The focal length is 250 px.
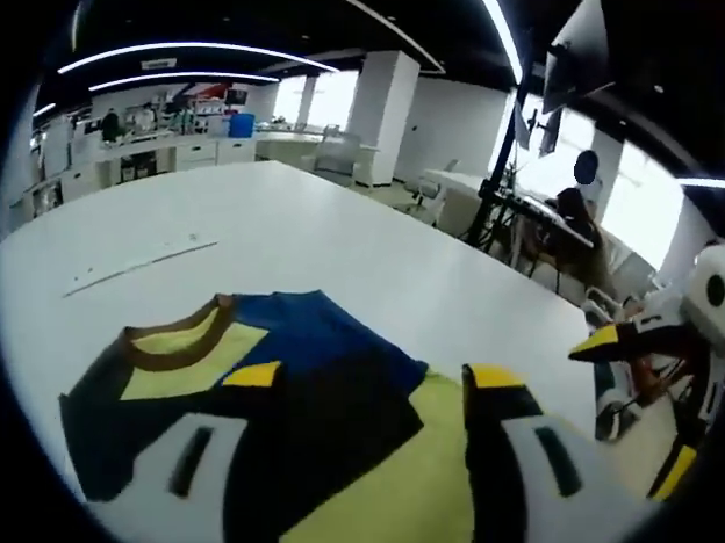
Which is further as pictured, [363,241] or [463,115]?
[463,115]

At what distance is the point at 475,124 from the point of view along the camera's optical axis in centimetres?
353.1

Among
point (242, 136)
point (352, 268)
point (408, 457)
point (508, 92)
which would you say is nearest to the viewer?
point (408, 457)

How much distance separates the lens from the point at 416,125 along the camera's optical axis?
420.6 cm

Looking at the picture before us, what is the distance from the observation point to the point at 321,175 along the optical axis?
2.469 m

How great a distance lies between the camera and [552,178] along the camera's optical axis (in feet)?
9.808

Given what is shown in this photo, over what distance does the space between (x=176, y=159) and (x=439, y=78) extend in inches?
185.22

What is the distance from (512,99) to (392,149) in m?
2.540

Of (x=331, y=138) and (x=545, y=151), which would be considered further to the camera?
(x=331, y=138)

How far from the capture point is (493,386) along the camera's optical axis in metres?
0.086

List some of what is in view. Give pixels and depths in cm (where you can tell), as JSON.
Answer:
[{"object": "garment", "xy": [303, 364], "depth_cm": 19.3}, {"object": "brown collar", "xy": [178, 339], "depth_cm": 17.6}, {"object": "seated person", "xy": [572, 223], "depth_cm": 43.7}, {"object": "white table", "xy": [338, 247], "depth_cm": 39.6}, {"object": "thin white strip", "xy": [135, 265]}]

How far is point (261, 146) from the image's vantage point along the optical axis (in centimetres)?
233.5

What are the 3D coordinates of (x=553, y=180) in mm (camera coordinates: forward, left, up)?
(2991, -3203, 1524)

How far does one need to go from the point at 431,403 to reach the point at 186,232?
1.411ft

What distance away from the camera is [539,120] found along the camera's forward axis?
1.085 metres

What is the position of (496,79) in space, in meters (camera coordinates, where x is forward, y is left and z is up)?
(2.926, -2.407, 3.501)

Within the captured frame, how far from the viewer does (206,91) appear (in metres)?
3.973

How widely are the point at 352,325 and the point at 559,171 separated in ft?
15.008
